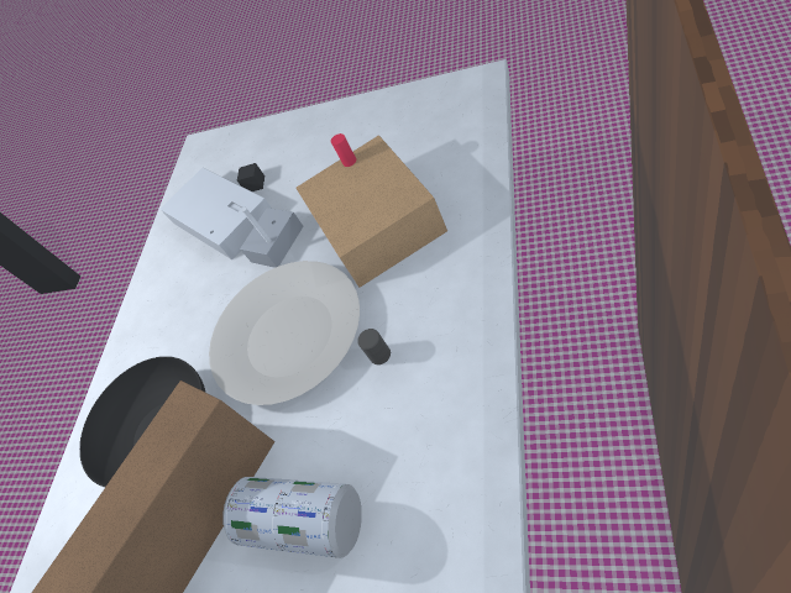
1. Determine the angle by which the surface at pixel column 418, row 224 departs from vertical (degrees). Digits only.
0
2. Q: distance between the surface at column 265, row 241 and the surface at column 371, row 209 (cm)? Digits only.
17.3
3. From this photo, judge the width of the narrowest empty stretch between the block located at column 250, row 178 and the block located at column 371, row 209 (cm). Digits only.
13.3
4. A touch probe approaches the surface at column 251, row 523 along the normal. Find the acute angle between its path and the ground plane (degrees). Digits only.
59
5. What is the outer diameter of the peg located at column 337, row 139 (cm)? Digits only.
2.0
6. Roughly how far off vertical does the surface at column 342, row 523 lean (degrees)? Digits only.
0
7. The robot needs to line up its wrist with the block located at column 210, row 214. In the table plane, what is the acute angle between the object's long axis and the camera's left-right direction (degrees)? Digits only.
40
